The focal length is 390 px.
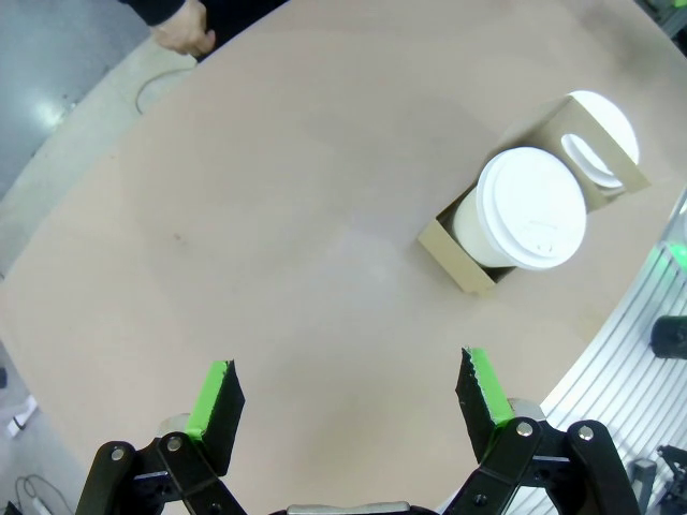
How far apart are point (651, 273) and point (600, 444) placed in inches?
26.65

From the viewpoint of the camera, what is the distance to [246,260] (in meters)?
0.420

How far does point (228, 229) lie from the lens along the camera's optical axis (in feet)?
1.393

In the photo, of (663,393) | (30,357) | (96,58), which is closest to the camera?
(30,357)

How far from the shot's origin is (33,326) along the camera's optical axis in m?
0.406

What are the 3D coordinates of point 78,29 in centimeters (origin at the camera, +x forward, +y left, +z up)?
(144.9, 140.6, 124.4)

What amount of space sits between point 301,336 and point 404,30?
16.51 inches

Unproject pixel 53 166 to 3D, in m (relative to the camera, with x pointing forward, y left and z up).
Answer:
(1.384, 1.319, 0.439)

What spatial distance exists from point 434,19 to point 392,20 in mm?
61

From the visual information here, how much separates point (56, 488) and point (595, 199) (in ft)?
5.950

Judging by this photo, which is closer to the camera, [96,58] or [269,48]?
[269,48]

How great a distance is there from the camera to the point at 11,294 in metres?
0.411

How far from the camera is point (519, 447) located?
0.268ft

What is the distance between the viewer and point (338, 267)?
1.376 ft

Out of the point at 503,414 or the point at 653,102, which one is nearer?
the point at 503,414

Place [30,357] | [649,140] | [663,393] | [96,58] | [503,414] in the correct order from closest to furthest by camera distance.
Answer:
[503,414]
[30,357]
[649,140]
[663,393]
[96,58]

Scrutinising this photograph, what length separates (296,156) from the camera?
1.430 ft

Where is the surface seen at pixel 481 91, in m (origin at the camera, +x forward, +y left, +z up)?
(0.450, -0.180, 0.223)

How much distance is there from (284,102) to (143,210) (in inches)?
8.57

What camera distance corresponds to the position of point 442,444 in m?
0.395

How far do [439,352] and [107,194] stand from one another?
17.57 inches

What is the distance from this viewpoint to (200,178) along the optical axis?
1.419 feet

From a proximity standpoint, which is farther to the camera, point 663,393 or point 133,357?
point 663,393
